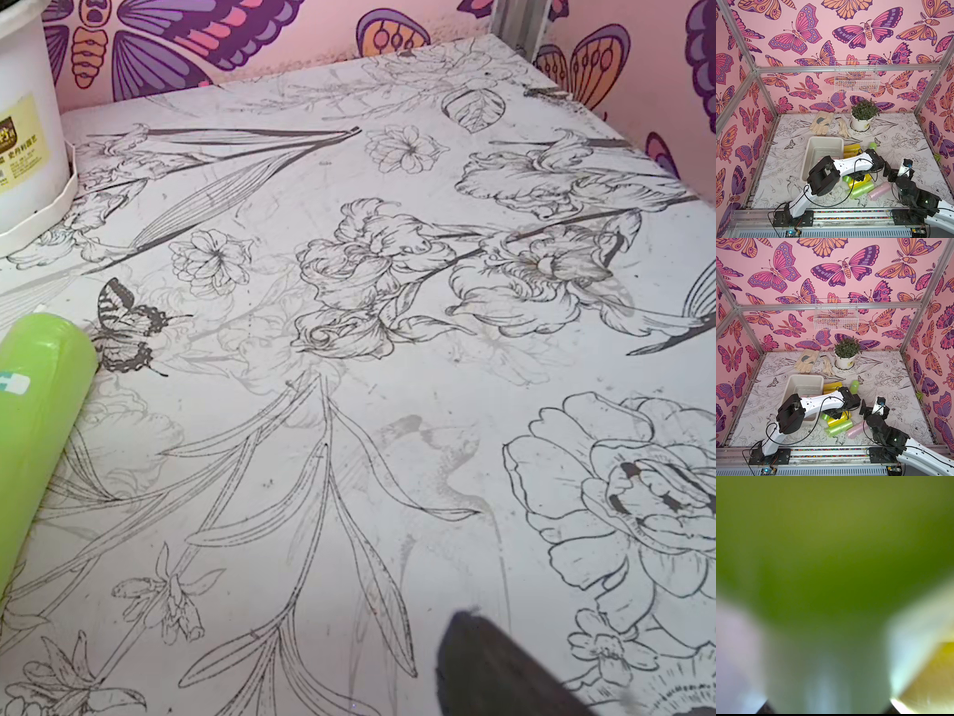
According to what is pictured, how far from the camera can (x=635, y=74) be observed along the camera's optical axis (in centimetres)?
56.0

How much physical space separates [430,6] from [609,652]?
539 mm

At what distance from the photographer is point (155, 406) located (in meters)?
0.308

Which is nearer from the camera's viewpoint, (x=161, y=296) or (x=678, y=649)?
(x=678, y=649)

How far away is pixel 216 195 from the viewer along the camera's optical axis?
0.434 m

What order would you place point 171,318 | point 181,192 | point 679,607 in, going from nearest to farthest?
point 679,607 < point 171,318 < point 181,192

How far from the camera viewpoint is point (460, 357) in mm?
352

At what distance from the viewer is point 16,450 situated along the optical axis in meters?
0.235

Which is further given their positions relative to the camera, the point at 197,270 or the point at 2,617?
the point at 197,270

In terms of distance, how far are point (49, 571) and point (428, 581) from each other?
6.14 inches

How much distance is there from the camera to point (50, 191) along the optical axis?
0.391 m

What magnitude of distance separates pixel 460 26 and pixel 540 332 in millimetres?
397

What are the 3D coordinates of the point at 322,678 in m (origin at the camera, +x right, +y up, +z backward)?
(-0.016, -0.108, -0.240)

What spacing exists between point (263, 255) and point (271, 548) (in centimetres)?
18.6

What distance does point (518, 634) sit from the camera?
0.263 metres

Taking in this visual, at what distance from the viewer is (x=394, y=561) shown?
0.899ft

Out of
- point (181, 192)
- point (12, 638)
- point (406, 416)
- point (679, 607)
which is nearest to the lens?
point (12, 638)

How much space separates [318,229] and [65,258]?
0.563 ft

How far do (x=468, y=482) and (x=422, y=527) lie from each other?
1.18 inches

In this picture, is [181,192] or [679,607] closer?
[679,607]

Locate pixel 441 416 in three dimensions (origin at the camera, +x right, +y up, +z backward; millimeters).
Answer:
(34, -25, -325)

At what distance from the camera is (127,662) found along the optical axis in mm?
229

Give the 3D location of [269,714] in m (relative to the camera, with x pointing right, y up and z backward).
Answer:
(-0.034, -0.118, -0.229)
